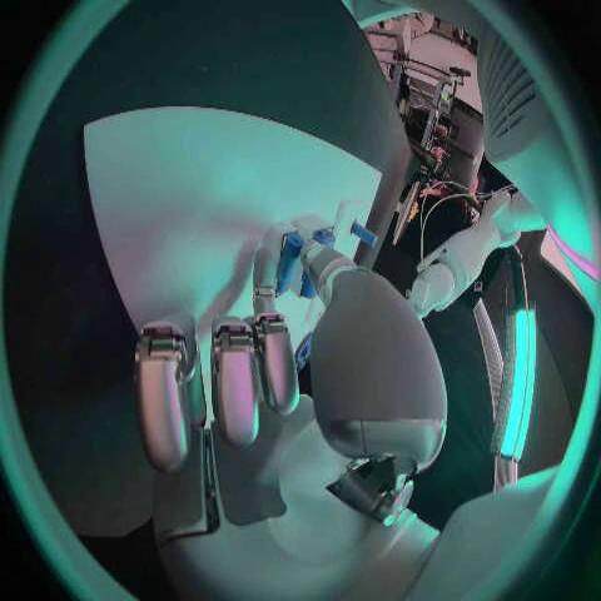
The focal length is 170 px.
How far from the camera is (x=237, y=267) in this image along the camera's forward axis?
123 mm

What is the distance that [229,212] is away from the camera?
97 mm

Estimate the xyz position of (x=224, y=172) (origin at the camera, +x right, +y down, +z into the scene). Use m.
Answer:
(-0.041, -0.059, 0.081)

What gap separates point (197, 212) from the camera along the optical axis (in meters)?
0.080

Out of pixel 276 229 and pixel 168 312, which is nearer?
pixel 168 312

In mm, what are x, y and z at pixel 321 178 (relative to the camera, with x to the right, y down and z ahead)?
(24, -96, 148)

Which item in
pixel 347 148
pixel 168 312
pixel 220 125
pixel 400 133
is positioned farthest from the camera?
pixel 400 133

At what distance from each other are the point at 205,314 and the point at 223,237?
50mm

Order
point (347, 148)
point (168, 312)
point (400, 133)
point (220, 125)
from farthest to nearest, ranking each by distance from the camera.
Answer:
point (400, 133) → point (347, 148) → point (168, 312) → point (220, 125)

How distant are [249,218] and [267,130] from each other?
0.050 metres

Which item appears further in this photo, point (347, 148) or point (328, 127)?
point (347, 148)

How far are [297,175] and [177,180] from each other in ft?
0.304

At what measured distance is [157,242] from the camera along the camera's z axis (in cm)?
6.8

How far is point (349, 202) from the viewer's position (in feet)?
0.712

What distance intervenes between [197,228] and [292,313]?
172 mm

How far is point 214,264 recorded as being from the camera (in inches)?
4.16

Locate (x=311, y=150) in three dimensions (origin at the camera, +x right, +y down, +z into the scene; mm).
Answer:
(13, -101, 121)

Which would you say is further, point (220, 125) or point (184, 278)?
point (184, 278)

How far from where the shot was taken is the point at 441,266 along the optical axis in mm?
325

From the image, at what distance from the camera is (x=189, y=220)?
3.09 inches

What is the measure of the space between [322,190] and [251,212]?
88 millimetres

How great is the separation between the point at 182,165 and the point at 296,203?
3.83 inches

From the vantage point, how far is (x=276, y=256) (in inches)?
5.46
